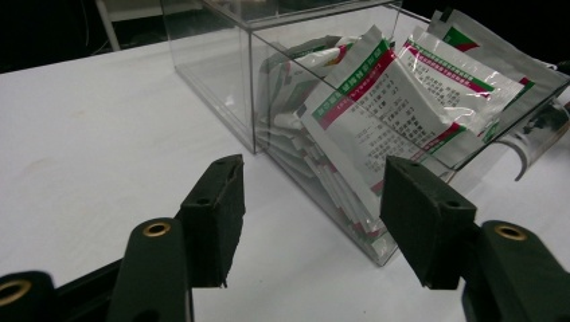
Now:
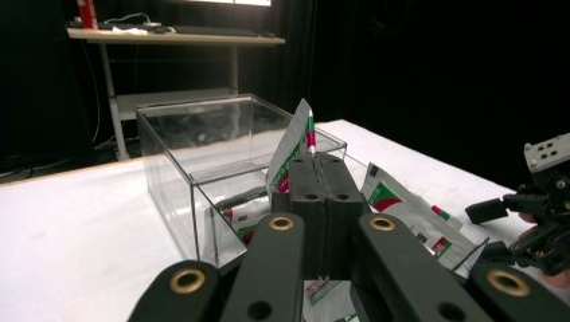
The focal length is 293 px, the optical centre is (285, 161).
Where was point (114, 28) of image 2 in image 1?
out of view
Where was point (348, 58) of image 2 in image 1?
out of view
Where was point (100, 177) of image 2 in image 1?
[120, 60]
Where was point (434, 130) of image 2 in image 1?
hidden
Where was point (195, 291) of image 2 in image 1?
on the gripper
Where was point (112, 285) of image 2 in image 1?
[165, 152]
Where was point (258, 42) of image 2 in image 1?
out of view
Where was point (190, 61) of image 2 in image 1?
out of view
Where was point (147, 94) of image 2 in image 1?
out of view
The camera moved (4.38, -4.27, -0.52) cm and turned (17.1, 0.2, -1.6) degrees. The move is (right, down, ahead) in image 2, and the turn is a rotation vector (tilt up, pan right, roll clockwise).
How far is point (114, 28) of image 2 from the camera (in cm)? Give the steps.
Same point in image 1: out of view, so can't triangulate
Estimated depth ~ 125.9 cm
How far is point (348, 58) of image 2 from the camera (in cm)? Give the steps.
Same point in image 1: out of view, so can't triangulate
Estimated depth ~ 146.9 cm
